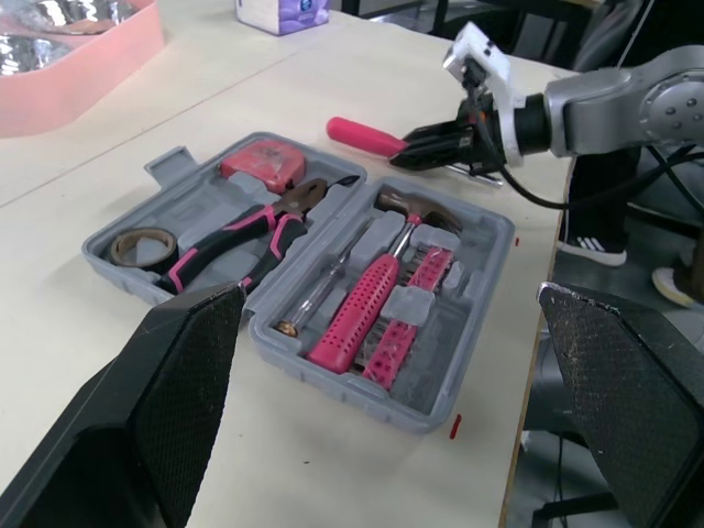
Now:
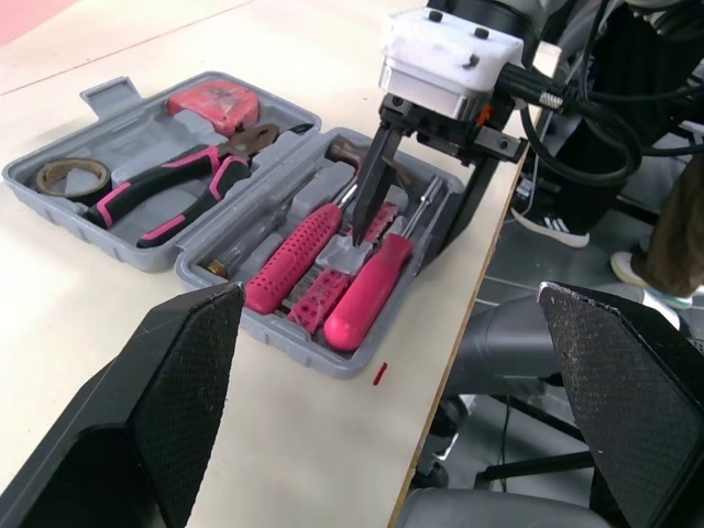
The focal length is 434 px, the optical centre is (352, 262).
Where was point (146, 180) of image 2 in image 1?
[211, 245]
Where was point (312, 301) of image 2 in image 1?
[384, 356]
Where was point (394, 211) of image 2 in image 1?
[449, 257]
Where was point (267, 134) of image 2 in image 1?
[317, 189]
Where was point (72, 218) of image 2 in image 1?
[147, 287]
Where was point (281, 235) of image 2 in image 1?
[344, 290]
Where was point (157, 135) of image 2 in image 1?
[215, 199]
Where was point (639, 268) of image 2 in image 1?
[684, 285]
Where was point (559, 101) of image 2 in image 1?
moved
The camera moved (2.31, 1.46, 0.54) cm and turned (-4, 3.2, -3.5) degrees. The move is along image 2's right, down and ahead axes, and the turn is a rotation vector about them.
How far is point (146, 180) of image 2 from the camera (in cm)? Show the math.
Same point in image 1: (211, 245)
Lens distortion: small
Without the rotation = (211, 245) rotated by (4, -3.2, 3.5) degrees = (185, 204)
Disparity in x = 185 - 146 = 39 px
Pixels from centre = 185 - 352 = -167 px
Depth = (focal length * move right - pixels from centre * move ahead) / disparity = (434 * 2.31 - (-167) * 0.54) / 39 = (1002.54 - (-90.18)) / 39 = 1092.72 / 39 = 28.0 cm
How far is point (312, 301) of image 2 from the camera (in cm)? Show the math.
Same point in image 1: (384, 356)
Lens distortion: small
Without the rotation = (384, 356) rotated by (4, -3.2, 3.5) degrees = (355, 326)
Disparity in x = 355 - 312 = 43 px
Pixels from centre = 355 - 352 = 3 px
Depth = (focal length * move right - pixels from centre * move ahead) / disparity = (434 * 2.31 - 3 * 0.54) / 43 = (1002.54 - 1.62) / 43 = 1000.92 / 43 = 23.3 cm
